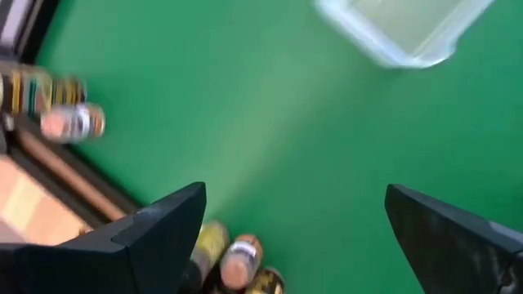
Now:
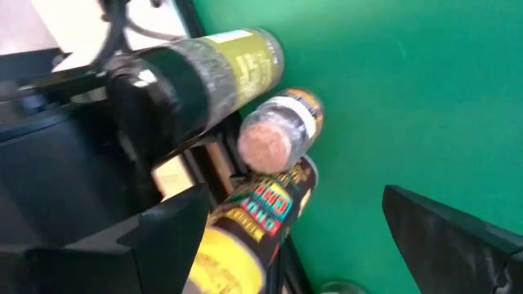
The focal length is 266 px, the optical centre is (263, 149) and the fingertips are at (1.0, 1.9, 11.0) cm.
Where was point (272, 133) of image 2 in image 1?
[237, 266]
